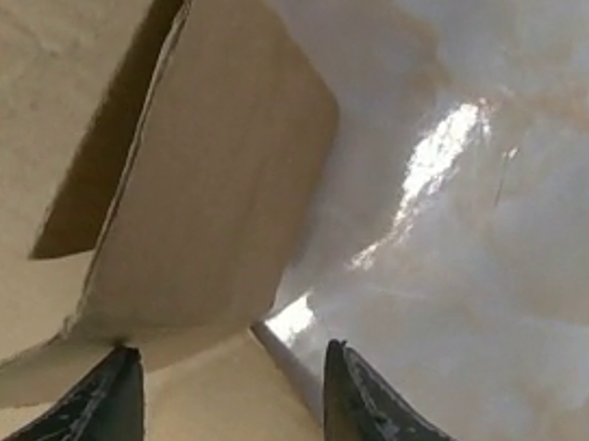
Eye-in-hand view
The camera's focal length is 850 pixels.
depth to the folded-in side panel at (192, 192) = 5.1 inches
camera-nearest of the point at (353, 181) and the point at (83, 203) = the point at (83, 203)
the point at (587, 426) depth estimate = 7.1 inches
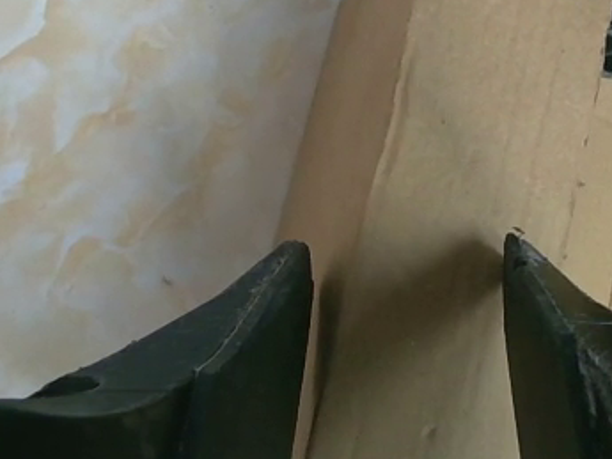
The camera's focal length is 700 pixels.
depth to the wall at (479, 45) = 5.8 inches
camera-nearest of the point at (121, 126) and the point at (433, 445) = the point at (433, 445)
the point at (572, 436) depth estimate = 3.2 inches
